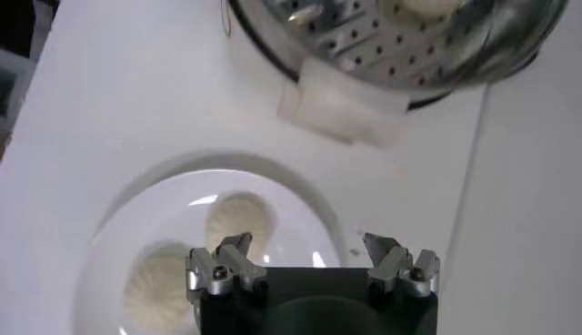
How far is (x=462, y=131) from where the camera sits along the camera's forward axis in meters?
0.455

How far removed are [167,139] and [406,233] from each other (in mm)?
354

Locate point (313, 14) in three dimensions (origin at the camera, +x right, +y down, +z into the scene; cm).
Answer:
(1.7, -13.8, 26.5)

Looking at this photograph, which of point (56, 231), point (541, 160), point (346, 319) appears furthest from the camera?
point (541, 160)

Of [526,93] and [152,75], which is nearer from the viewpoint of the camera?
[152,75]

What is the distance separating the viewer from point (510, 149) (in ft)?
1.539

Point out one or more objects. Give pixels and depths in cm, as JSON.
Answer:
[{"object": "steamer", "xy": [382, 45], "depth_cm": 27.9}, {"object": "white block", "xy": [336, 109], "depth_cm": 26.6}]

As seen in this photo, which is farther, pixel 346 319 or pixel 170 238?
pixel 170 238

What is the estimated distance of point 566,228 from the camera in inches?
19.27

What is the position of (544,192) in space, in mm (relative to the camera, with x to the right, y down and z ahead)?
(407, 39, 480)

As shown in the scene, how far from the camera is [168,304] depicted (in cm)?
32.5

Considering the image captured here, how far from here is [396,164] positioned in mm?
433

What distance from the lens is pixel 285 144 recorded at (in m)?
0.402

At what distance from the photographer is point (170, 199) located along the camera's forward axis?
35.8 cm

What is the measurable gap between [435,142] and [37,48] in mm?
978

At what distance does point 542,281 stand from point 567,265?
0.187 feet

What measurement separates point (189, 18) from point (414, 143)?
1.161 feet

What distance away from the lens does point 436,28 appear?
11.49 inches
